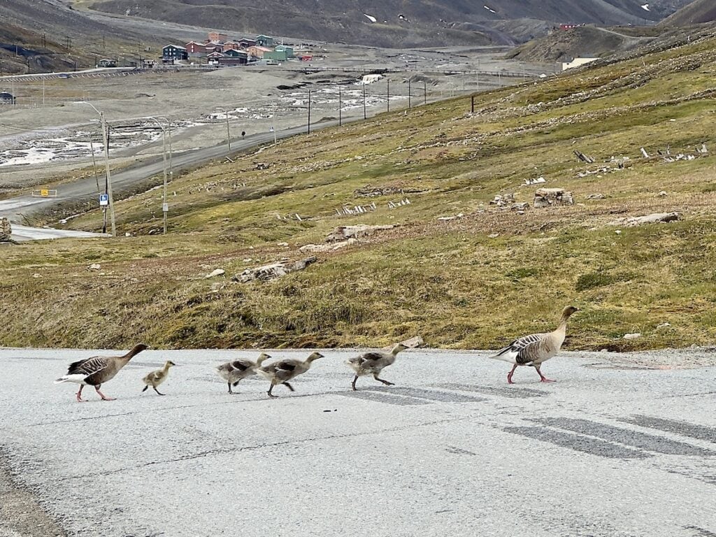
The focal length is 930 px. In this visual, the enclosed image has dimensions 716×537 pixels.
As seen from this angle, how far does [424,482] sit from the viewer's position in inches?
488

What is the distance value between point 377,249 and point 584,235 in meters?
11.0

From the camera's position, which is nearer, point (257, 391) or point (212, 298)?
point (257, 391)

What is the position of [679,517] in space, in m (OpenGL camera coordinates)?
(3.66, -2.83, -10.53)

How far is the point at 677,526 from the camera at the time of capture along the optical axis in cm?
1023

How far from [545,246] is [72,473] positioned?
30.2 m

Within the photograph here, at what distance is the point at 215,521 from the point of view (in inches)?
434

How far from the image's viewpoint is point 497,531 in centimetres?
1025

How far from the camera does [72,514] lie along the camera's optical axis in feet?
37.7

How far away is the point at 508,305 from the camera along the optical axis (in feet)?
111

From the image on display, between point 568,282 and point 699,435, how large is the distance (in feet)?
67.7

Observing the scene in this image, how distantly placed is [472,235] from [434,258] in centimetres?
574

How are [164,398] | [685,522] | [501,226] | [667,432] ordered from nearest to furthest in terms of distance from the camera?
1. [685,522]
2. [667,432]
3. [164,398]
4. [501,226]

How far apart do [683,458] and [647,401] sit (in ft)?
14.8

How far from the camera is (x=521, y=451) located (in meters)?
13.9

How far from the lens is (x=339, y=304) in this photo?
37062 mm

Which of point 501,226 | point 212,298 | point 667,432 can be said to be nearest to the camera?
point 667,432

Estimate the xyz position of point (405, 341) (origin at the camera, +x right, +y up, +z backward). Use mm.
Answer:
(1594, -2432, -30797)

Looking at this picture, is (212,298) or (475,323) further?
(212,298)

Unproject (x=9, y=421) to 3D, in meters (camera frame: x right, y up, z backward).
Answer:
(-6.76, -2.98, -17.95)

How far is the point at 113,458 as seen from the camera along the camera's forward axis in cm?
1436

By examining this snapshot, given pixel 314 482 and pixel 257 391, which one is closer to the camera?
pixel 314 482

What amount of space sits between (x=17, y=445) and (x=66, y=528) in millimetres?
5173
